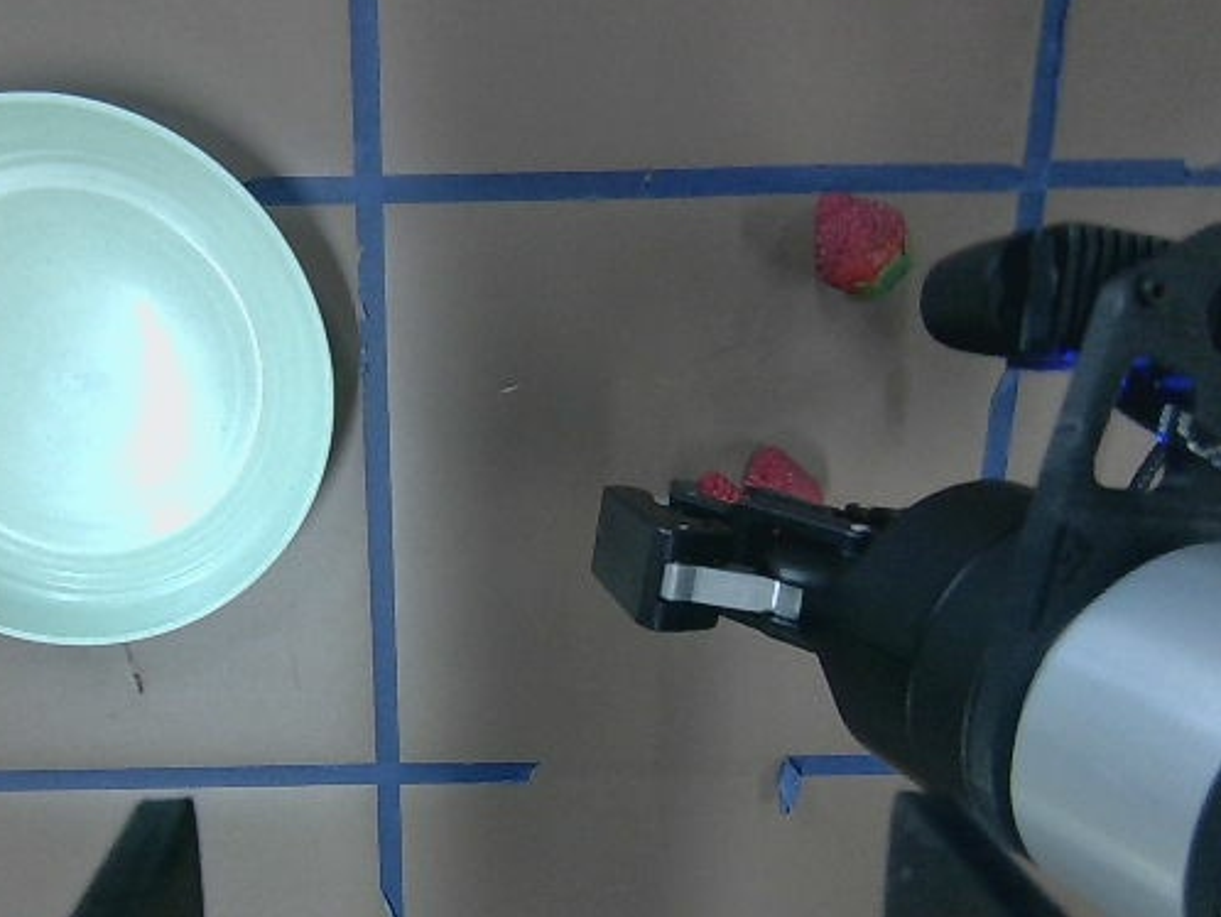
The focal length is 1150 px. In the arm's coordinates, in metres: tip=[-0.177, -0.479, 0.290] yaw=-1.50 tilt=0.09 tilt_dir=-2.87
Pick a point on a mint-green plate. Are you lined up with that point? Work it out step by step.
Mint-green plate: pixel (55, 359)
Going straight down, the gripper lands at: (491, 428)
Error right in the picture ≈ -0.161 m
Error up in the picture ≈ 0.029 m
Picture right, in the arm's axes = (cos(yaw), sin(yaw)) = (cos(-1.50), sin(-1.50)) = (0.071, -0.997)
Picture up, in the arm's axes = (-sin(yaw), cos(yaw)) = (0.997, 0.071)
Move = error right × picture right + error up × picture up = -0.161 × (0.071, -0.997) + 0.029 × (0.997, 0.071) = (0.017, 0.163) m
Goal = tip + move = (-0.177, -0.479) + (0.017, 0.163) = (-0.160, -0.316) m
Distance to move = √(0.017² + 0.163²) = 0.164 m
Lined up (within 0.02 m)? 0.164 ≥ 0.02, so no
